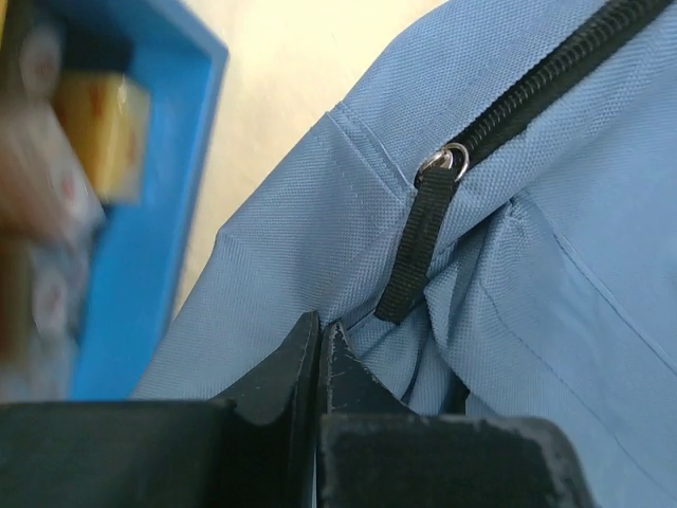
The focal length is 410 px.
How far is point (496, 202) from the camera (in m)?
0.118
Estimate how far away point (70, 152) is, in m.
0.205
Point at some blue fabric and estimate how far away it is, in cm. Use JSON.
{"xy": [546, 309], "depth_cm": 15.2}
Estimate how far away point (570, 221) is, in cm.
15.5
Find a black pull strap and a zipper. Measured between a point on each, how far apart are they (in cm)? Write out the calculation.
Black pull strap: pixel (438, 185), depth ~ 11.5 cm
Zipper: pixel (619, 20), depth ~ 10.7 cm
Offset across the image ~ 6.2 cm
Depth offset = 11.5 - 10.7 = 0.8 cm
Distance = sqrt(offset across the image**2 + depth offset**2) = sqrt(6.2**2 + 0.8**2) = 6.3 cm
